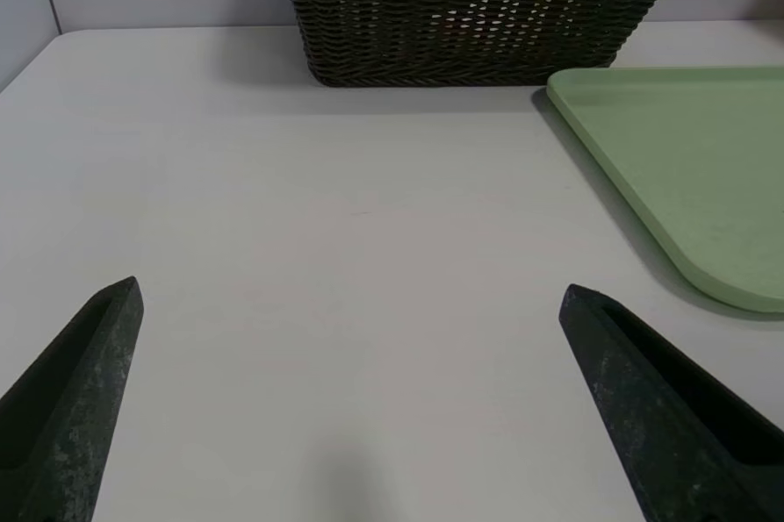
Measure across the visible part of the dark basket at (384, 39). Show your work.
Real size ≈ 24.1 cm
Opposite edges: (303, 39), (625, 39)
Apparent size = 625 - 303 = 322 px
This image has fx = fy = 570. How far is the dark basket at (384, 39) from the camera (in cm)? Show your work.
Depth = focal length × real size / apparent size = 570 × 24.1 / 322 = 42.7 cm
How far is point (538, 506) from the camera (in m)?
0.187
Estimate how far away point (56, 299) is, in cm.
26.9
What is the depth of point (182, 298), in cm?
26.8
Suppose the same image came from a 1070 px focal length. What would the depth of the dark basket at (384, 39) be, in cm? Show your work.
Depth = focal length × real size / apparent size = 1070 × 24.1 / 322 = 80.1 cm
